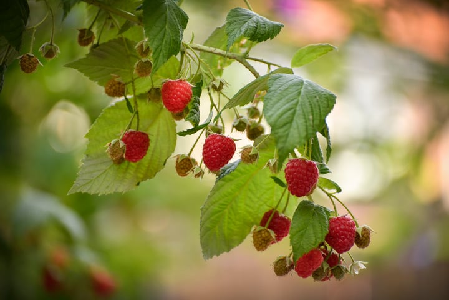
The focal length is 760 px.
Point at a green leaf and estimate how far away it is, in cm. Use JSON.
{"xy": [238, 204], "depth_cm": 46.2}
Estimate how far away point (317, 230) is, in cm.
40.4
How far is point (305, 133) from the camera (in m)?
0.373
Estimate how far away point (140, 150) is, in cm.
44.5
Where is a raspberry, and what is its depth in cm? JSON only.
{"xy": [301, 176], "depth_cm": 40.2}
